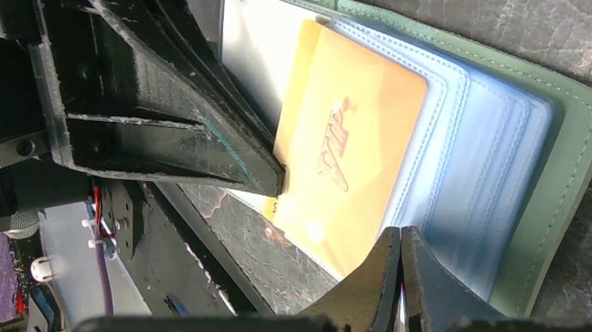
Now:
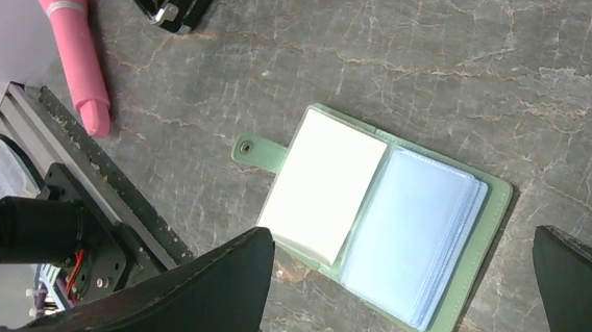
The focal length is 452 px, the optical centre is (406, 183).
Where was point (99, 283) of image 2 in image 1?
[119, 224]
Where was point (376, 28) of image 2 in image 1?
out of view
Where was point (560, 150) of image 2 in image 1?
out of view
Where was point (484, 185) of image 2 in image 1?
[552, 107]
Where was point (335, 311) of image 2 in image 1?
hidden
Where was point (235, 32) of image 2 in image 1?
out of view
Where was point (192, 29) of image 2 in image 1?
out of view
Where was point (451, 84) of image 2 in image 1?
out of view
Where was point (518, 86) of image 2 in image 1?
out of view
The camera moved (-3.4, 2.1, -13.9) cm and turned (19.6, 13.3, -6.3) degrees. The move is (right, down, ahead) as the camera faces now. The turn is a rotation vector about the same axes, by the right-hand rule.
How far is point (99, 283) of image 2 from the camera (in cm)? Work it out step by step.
Match in image 1: (119, 224)
Lens distortion: small
With the camera's turn undone = (119, 224) rotated by (-19.6, -13.3, 6.3) degrees = (-112, 370)
Disparity in x = -112 - 99 = -211 px
Pixels from centre = -112 - 406 = -518 px
Depth = (focal length · move right - pixels from centre · move ahead) / disparity = (452 · (-3.4) - (-518) · (-13.9)) / (-211) = (-1536.8 - 7200.2) / (-211) = -8737 / (-211) = 41.4 cm
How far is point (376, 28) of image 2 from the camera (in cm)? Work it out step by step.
Match in image 1: out of view, so can't triangulate
Estimated depth ≈ 31.7 cm
